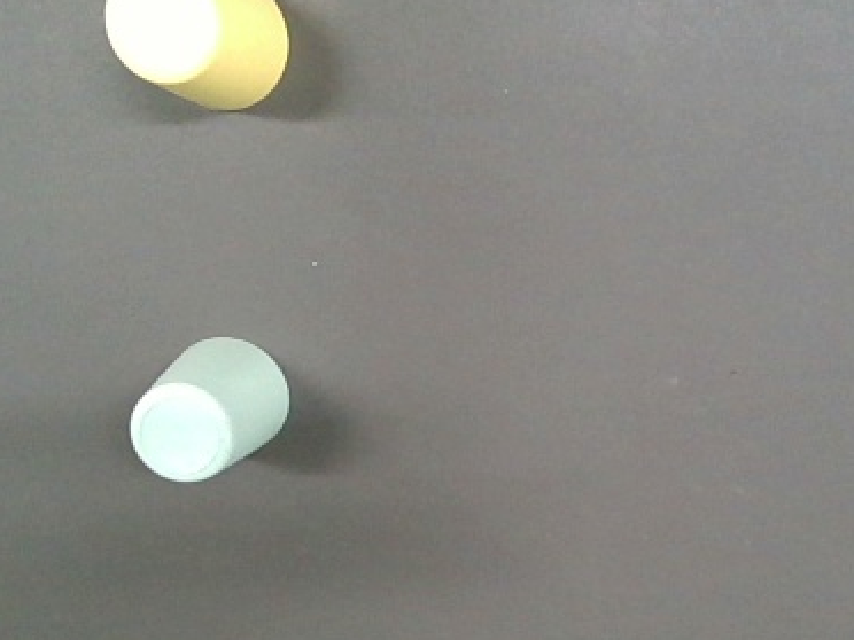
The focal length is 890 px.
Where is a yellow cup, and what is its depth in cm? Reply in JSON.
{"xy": [196, 28], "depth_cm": 42.3}
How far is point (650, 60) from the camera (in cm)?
50.8
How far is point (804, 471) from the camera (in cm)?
57.6
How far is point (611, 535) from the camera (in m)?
0.588
